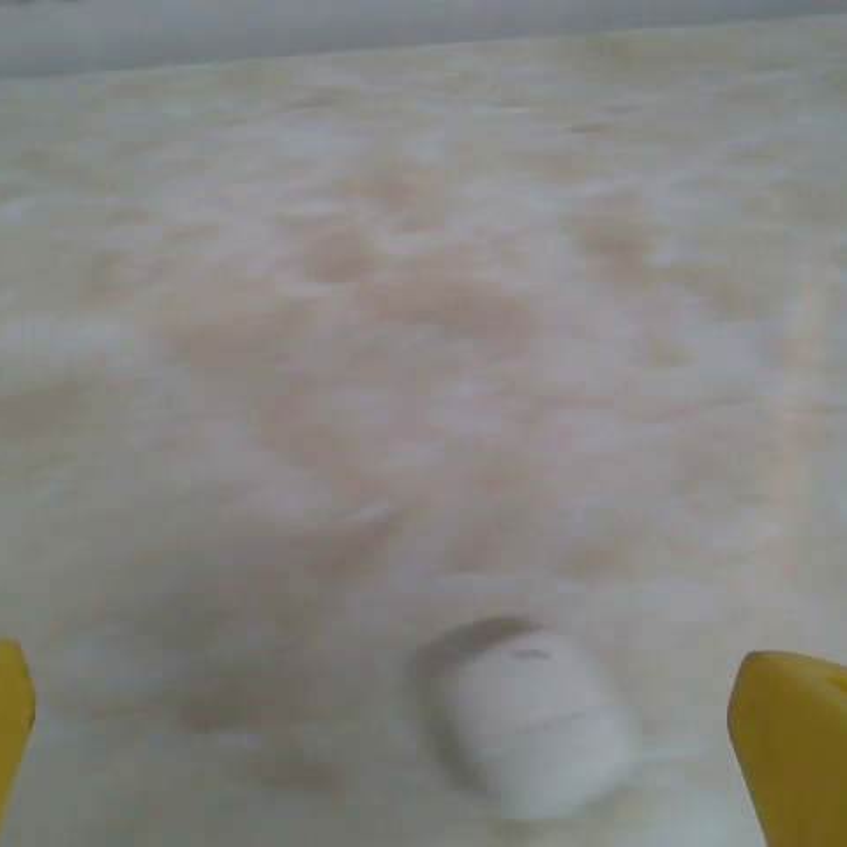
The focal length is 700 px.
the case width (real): 4.9 cm
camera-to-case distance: 18.7 cm
